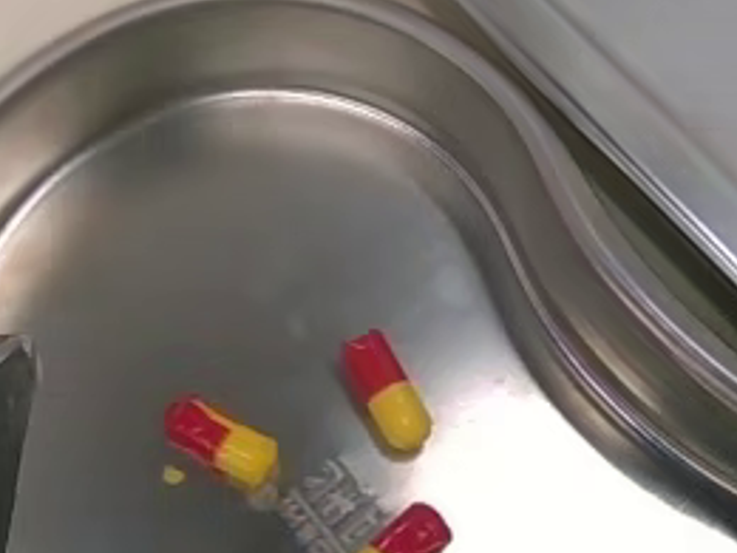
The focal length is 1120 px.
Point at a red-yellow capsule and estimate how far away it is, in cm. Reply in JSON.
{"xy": [384, 387], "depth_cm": 16.1}
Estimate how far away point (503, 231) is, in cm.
17.2
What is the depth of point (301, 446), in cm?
16.1
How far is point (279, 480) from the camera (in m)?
0.16
